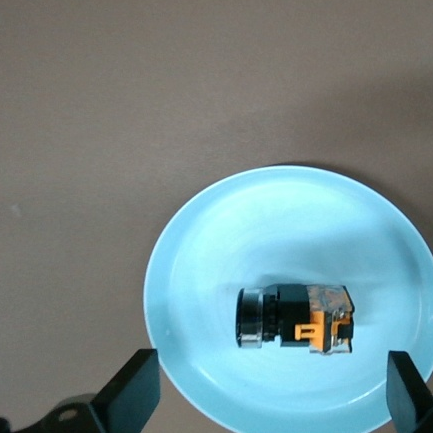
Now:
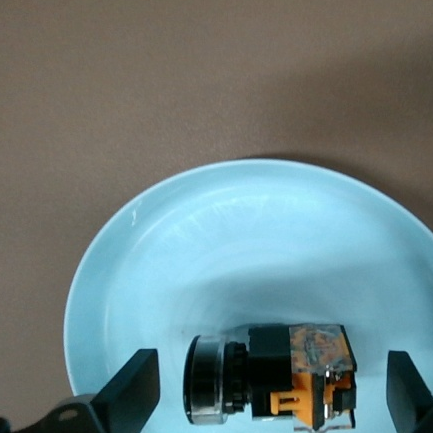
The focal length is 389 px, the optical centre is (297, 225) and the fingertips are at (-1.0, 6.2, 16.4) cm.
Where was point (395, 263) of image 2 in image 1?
[382, 240]
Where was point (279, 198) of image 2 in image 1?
[302, 193]
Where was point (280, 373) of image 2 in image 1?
[302, 312]
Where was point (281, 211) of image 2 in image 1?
[303, 202]
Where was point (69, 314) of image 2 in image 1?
[149, 272]
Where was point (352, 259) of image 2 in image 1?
[353, 237]
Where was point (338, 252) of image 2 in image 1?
[343, 232]
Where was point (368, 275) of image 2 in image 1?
[364, 249]
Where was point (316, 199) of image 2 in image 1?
[329, 194]
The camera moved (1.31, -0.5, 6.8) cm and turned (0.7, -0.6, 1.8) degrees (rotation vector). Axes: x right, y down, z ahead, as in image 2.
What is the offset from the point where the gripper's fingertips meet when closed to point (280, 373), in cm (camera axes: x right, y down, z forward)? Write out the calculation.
In image 1: (302, 312)
Lens distortion: small
Without the rotation = (302, 312) rotated by (-0.7, 0.6, -1.8) degrees = (309, 317)
Shift in y = 317 - 373 = -56 px
Pixels from centre = 317 - 225 = 92 px
Depth = (focal length * move down - pixels from centre * move ahead) / shift = (389 * (-0.5) - 92 * 6.8) / (-56) = (-194.5 - 625.6) / (-56) = -820.1 / (-56) = 14.6 cm
Right of the camera = (x - centre x) * depth / focal length = (280 - 297) * 14.6 / 389 = -0.6 cm
Down from the camera = (y - centre y) * depth / focal length = (373 - 225) * 14.6 / 389 = 5.6 cm
Offset = (right, down, depth) - fingertips = (-0.6, 5.6, 14.6) - (-1.0, 6.2, 16.4) = (0.4, -0.6, -1.8) cm
If I closed now, would that point be between the fingertips? yes
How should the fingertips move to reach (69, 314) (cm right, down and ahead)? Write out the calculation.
In image 1: (149, 272)
Lens distortion: small
Without the rotation = (149, 272) rotated by (-0.7, 0.6, -1.8) degrees = (155, 281)
Shift in x = 155 - 69 = 86 px
Pixels from centre = 155 - 297 = -142 px
Depth = (focal length * move right - pixels from centre * move ahead) / shift = (389 * 1.31 - (-142) * 6.8) / 86 = (509.59 - (-965.6)) / 86 = 1475.19 / 86 = 17.2 cm
Right of the camera = (x - centre x) * depth / focal length = (69 - 297) * 17.2 / 389 = -10.1 cm
Down from the camera = (y - centre y) * depth / focal length = (314 - 225) * 17.2 / 389 = 3.9 cm
Offset = (right, down, depth) - fingertips = (-10.1, 3.9, 17.2) - (-1.0, 6.2, 16.4) = (-9.1, -2.3, 0.8) cm
If I closed now, would that point be between the fingertips? no
